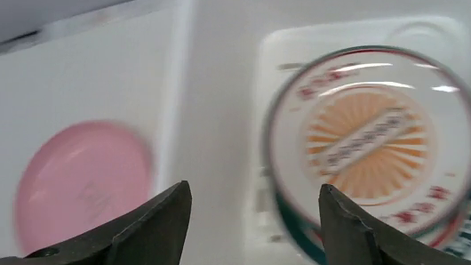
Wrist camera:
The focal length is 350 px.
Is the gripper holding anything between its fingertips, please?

No, nothing is held.

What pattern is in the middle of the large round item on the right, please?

Orange rays spreading outwards, like a sunburst

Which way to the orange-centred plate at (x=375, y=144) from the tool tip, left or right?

Right

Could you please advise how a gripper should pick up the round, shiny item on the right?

Grip it gently by its rim and keep it level, as it may be breakable or slippery.

